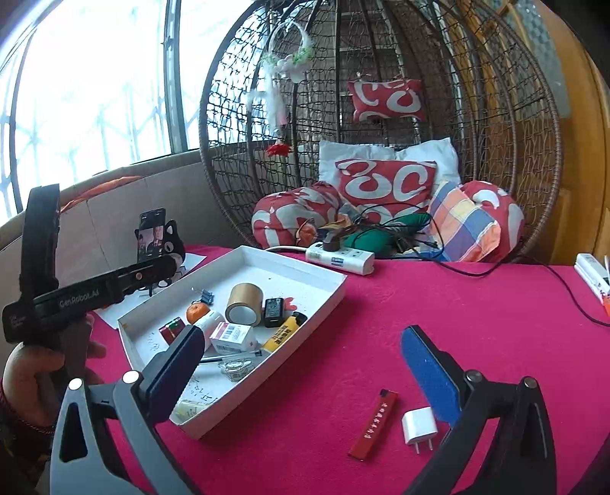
Input: Tell me which of the slim red box seen at <374, 423> and the tray seen at <336, 293> is more distant from the lens.
Output: tray
Input: What is the direct line distance between the slim red box seen at <374, 423> and the white charger plug seen at <419, 426> in centimeters?
Output: 4.5
Input: The tray seen at <336, 293> is how far from the spot at <236, 85> in centimeters?
Output: 72.0
